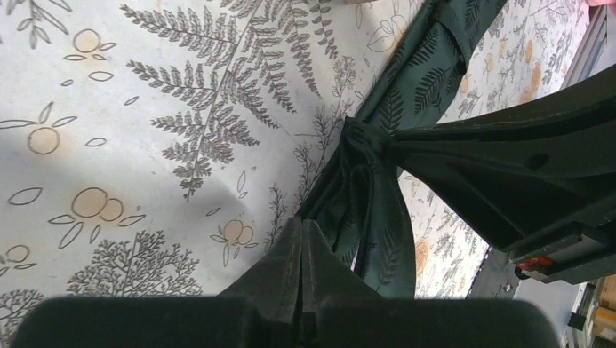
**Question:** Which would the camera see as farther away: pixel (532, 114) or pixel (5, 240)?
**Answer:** My answer is pixel (532, 114).

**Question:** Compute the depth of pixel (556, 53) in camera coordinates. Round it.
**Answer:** 44 cm from the camera.

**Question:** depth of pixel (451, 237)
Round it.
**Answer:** 32 cm, roughly.

